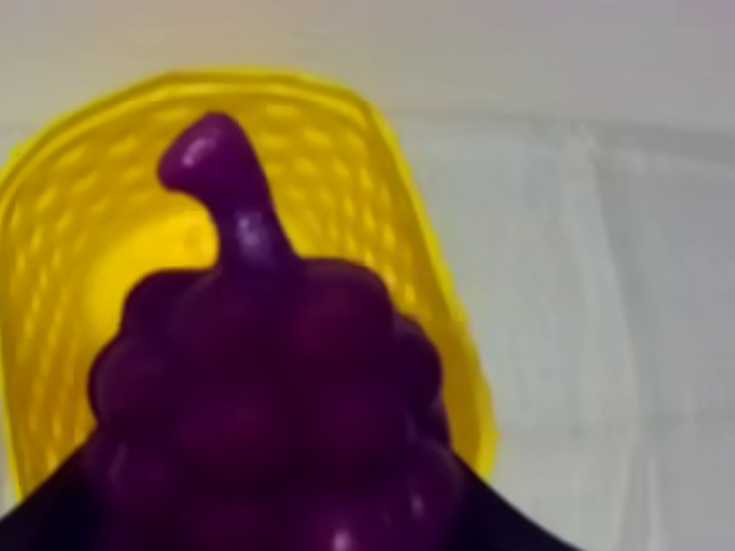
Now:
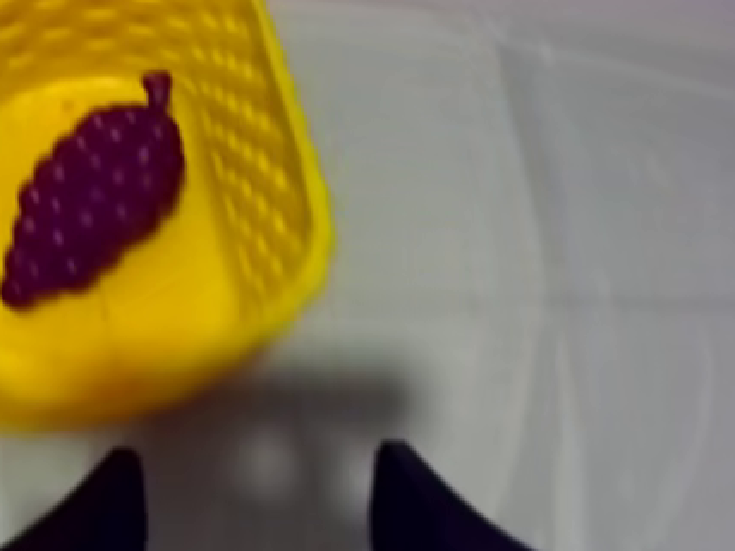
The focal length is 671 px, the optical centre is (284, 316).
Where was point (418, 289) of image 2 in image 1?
[534, 418]
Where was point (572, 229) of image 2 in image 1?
[664, 344]
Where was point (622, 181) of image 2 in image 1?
[706, 289]
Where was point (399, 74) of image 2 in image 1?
[508, 196]
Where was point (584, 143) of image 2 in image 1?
[674, 254]
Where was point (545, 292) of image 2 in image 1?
[641, 410]
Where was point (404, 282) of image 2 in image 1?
[522, 413]
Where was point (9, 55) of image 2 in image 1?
[131, 195]
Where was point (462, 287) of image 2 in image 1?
[572, 413]
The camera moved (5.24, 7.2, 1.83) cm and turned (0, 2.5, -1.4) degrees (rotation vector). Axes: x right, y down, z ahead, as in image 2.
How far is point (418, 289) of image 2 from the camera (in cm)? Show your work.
Same point in image 1: (534, 418)
Lens distortion: too large to triangulate
Depth by eye ≈ 32.9 cm
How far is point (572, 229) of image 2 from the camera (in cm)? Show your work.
Same point in image 1: (664, 344)
Lens distortion: too large to triangulate
Depth by eye ≈ 35.2 cm
